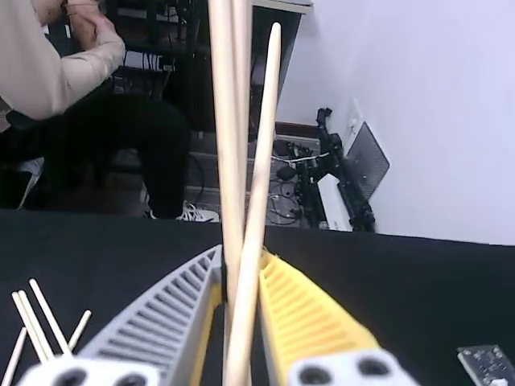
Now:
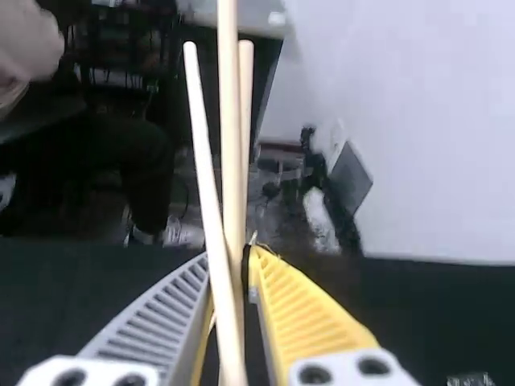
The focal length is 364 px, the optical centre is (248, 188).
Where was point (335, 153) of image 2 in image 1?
[351, 135]
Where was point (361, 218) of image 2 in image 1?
[376, 202]
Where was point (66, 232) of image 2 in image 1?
[85, 209]
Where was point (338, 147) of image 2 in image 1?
[354, 129]
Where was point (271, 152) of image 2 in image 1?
[287, 134]
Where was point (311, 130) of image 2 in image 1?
[328, 111]
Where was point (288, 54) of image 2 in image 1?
[306, 31]
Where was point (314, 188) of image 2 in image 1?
[328, 172]
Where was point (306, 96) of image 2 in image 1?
[323, 77]
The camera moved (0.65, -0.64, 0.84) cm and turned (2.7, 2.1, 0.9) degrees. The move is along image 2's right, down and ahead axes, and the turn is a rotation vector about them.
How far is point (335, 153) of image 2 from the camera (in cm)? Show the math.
In image 1: (351, 135)
Lens distortion: small
With the camera's turn undone = (351, 135) rotated by (-2.7, -2.1, -0.9) degrees = (335, 151)
Shift in y = 151 - 153 = -2 px, too small to triangulate
Depth by eye: about 160.8 cm
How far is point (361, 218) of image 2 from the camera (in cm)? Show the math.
In image 1: (376, 202)
Lens distortion: small
With the camera's turn undone = (376, 202) rotated by (-2.7, -2.1, -0.9) degrees = (362, 217)
Shift in x = 362 - 361 = 1 px, too small to triangulate
Depth by eye: about 137.4 cm
